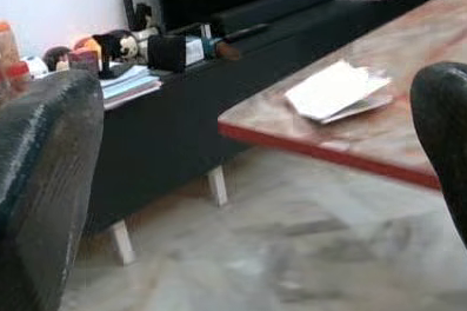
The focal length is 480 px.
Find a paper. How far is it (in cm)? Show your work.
Location: (328, 92)
Endpoints: (297, 109), (369, 70)
Size in the image = sqrt((369 - 297)^2 + (109 - 70)^2) = 82 px
True size: about 9.5 cm
Depth = focal length * true size / size in the image = 480 * 9.5 / 82 = 55.6 cm
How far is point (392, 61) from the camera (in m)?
0.639
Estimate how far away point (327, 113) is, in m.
0.480
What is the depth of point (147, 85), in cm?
120.9
